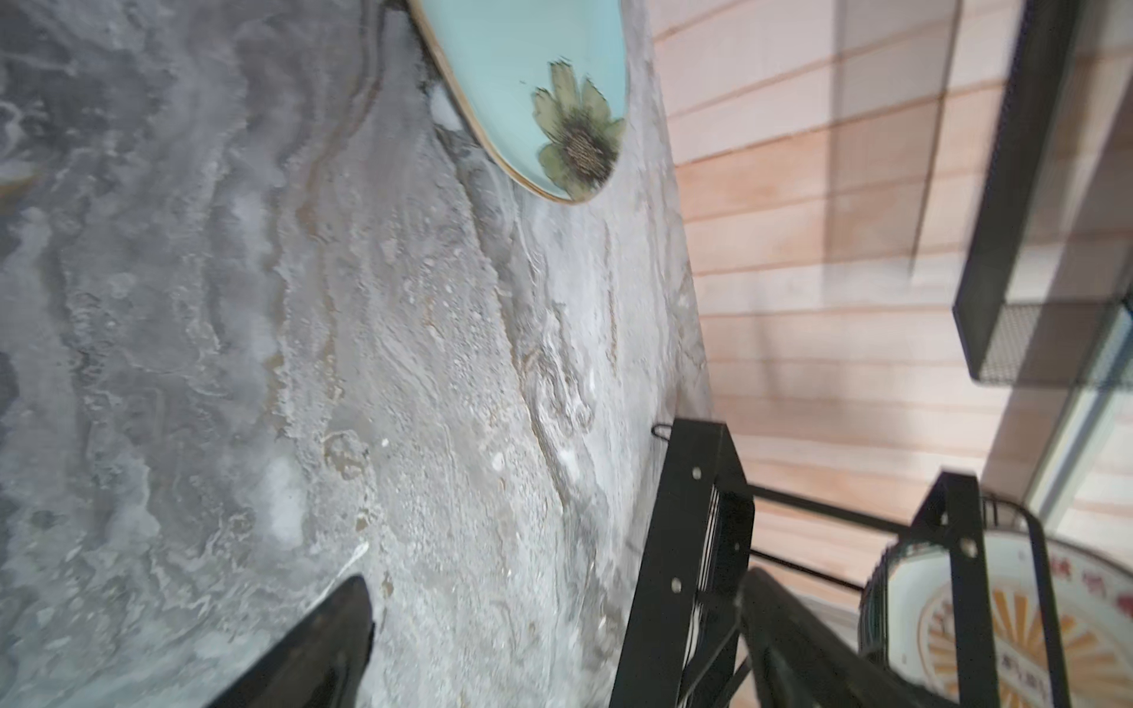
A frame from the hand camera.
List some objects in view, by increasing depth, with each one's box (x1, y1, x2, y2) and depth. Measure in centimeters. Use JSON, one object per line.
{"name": "light blue tray", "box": [409, 0, 627, 203], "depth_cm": 24.4}
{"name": "black metal rack", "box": [610, 419, 1070, 708], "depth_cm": 39.7}

